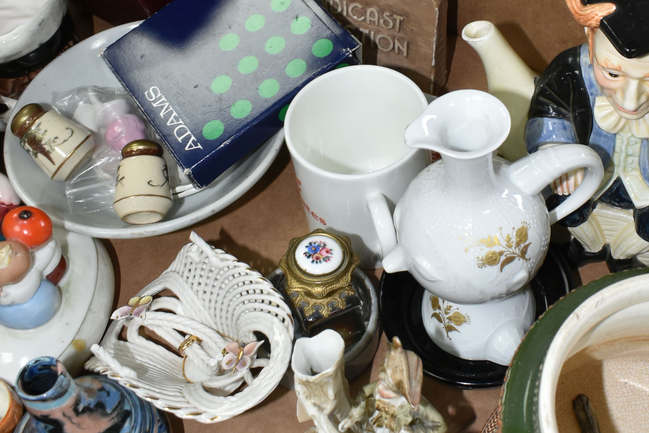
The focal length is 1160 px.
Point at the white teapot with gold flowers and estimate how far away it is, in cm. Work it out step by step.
Position in the image: (476, 225)
Opposite edges: (465, 359), (484, 93)
Size in pixels = sqrt((484 - 465)^2 + (359 - 93)^2) = 267 px
Actual size ≈ 12.7 cm
Depth = focal length * actual size / size in pixels = 1160 * 12.7 / 267 = 55.2 cm
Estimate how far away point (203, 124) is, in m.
0.656
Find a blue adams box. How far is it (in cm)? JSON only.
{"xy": [227, 60], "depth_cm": 68.0}
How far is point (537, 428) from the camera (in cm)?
46.5
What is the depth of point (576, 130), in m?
0.613
